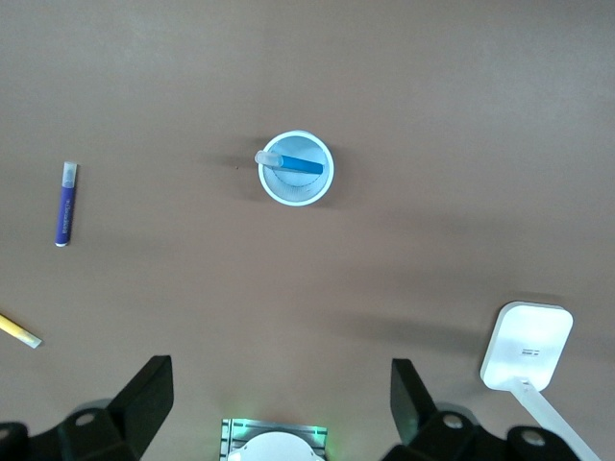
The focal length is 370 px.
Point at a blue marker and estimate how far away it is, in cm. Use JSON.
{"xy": [67, 197], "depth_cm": 54.2}
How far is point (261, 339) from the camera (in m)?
0.63
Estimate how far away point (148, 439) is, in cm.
12.8
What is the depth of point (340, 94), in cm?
51.1
